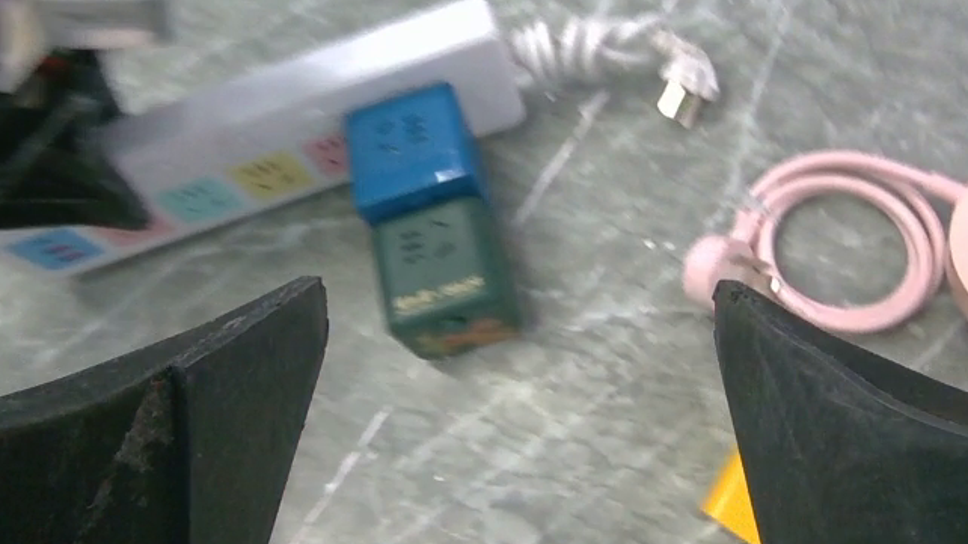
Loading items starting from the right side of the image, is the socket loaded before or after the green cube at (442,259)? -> after
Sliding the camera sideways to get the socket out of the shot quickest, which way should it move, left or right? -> right
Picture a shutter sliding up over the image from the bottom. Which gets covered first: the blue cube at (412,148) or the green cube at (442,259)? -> the green cube
